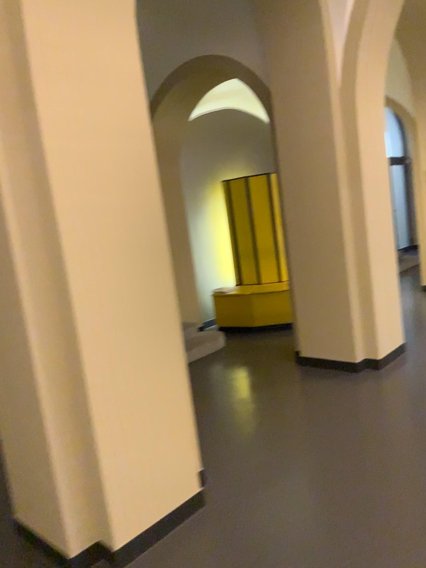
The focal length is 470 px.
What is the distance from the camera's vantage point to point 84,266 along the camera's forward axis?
76.9 inches

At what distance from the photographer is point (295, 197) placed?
409 centimetres

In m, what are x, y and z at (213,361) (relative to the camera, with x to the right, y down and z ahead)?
(0.01, 0.86, 4.87)

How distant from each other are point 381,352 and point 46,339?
2980 millimetres

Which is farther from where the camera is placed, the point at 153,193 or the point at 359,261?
the point at 359,261

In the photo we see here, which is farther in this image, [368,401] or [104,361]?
[368,401]

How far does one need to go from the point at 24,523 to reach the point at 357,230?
308 centimetres

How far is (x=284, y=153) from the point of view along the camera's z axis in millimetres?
4070

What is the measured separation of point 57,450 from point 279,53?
3463 millimetres

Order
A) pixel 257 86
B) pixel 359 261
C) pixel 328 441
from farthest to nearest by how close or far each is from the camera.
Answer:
1. pixel 257 86
2. pixel 359 261
3. pixel 328 441

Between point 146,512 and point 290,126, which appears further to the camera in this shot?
point 290,126

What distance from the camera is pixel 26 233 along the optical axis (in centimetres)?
189

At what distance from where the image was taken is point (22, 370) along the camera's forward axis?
86.1 inches

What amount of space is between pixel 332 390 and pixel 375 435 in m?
0.77

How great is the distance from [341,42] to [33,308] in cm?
311

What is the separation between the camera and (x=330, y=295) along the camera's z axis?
403 cm

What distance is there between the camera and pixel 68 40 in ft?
6.22

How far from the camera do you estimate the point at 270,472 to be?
262cm

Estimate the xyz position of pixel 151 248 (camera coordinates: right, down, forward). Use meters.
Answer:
(-0.28, -0.14, 2.20)

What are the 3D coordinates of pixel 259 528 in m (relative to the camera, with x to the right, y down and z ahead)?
(0.22, 1.15, 2.18)

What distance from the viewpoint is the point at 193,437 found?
236 cm

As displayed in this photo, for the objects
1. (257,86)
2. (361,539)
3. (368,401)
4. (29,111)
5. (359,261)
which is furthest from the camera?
(257,86)

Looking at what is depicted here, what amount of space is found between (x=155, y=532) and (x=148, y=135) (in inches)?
71.7
